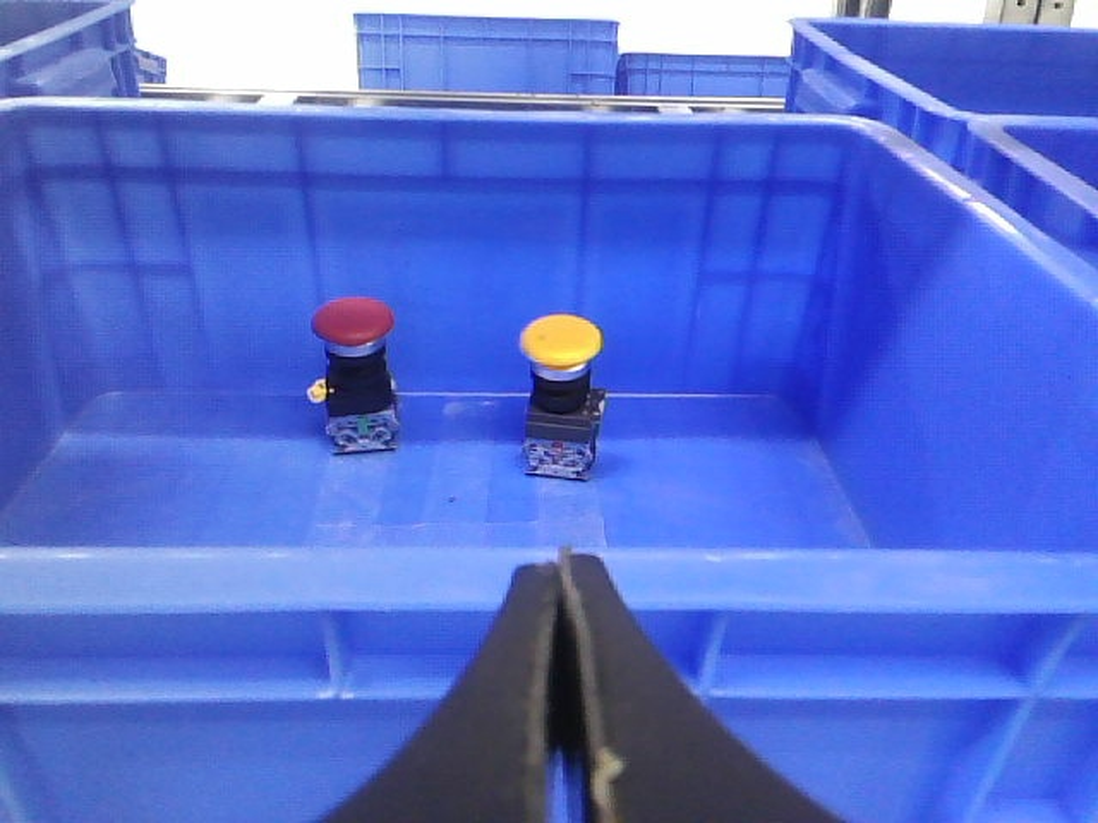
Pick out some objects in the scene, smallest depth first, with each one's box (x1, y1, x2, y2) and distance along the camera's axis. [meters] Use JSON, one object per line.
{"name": "yellow push button", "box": [520, 314, 602, 370], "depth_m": 0.390}
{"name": "red push button", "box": [312, 297, 395, 346], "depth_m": 0.404}
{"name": "blue plastic bin", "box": [0, 101, 1098, 823], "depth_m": 0.474}
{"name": "blue plastic bin", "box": [787, 19, 1098, 168], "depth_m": 0.728}
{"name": "blue plastic bin", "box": [355, 14, 618, 94], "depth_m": 1.387}
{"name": "blue plastic bin", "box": [616, 53, 789, 98], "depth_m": 1.717}

